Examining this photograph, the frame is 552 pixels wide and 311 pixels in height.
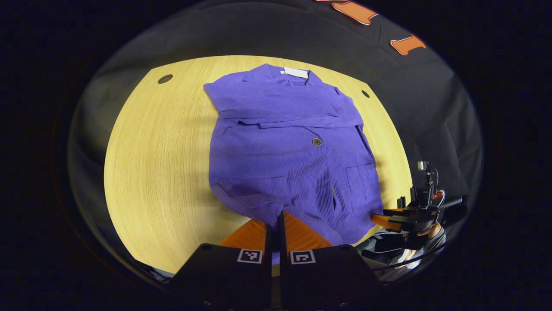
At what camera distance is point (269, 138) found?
300mm

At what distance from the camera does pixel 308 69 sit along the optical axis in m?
0.441

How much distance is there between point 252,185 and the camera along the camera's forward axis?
10.35 inches

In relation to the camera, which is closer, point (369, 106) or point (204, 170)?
point (204, 170)

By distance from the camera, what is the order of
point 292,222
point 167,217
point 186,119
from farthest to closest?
point 186,119
point 167,217
point 292,222

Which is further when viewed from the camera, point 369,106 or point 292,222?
point 369,106

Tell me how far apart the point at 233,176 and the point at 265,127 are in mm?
142

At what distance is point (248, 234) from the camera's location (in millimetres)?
95

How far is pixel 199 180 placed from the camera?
0.240 metres

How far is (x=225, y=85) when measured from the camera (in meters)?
0.317

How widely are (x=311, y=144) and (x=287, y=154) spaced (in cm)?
7.0

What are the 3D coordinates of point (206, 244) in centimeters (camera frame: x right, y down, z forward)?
(-4.7, 6.6, 6.9)

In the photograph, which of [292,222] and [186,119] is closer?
[292,222]

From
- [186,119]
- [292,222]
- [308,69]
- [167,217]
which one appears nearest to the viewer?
[292,222]

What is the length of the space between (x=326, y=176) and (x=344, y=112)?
0.257 metres

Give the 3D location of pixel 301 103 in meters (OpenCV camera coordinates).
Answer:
(0.075, -0.176, 0.353)

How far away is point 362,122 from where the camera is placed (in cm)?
39.5

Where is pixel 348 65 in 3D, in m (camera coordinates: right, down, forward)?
(0.359, -0.521, 0.446)

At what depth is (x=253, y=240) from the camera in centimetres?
8.6

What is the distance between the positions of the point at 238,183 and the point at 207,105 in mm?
233

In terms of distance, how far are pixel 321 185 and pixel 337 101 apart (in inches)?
12.91

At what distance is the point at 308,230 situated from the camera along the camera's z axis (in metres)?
0.101

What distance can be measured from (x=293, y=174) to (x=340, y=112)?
0.278 m
